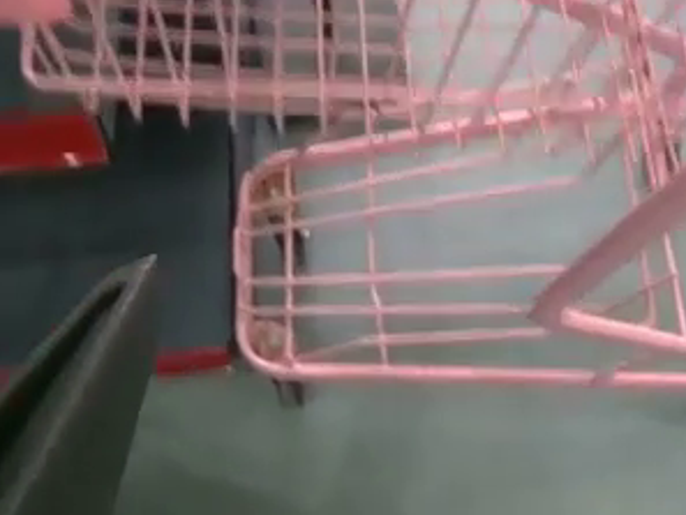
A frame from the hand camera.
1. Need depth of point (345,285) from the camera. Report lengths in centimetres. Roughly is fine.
99 centimetres.
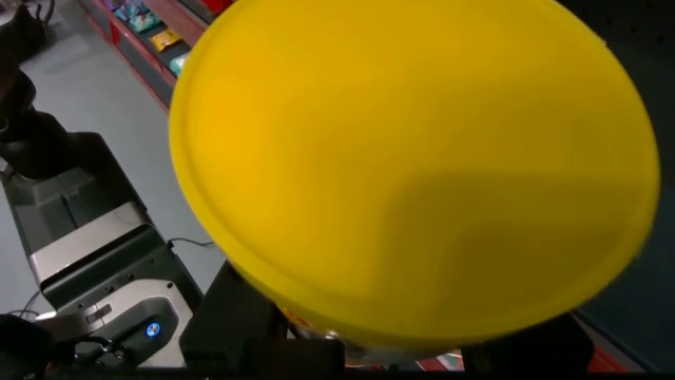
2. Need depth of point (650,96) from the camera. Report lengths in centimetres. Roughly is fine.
32 centimetres.
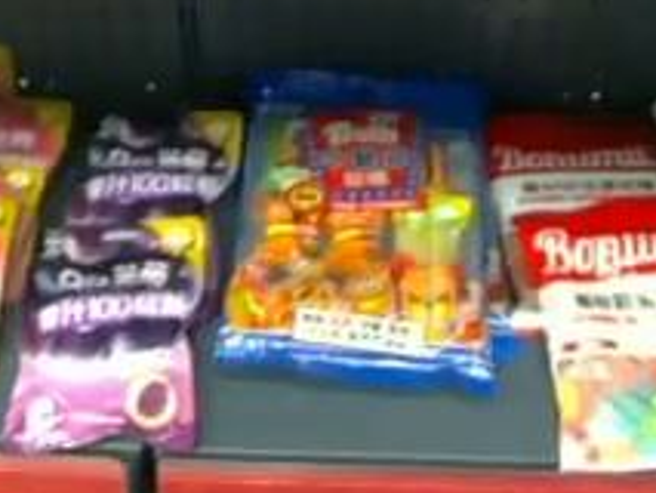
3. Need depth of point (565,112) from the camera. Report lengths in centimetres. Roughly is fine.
75 centimetres.
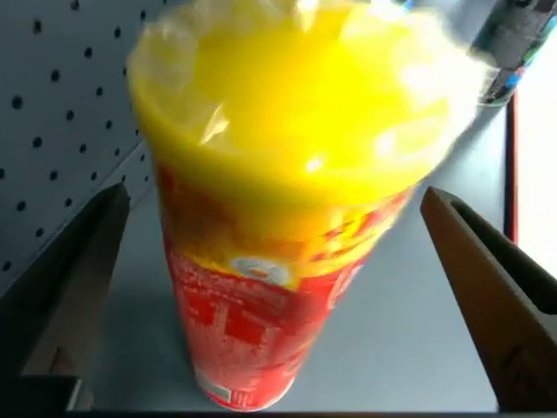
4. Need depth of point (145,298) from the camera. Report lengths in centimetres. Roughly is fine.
26 centimetres.
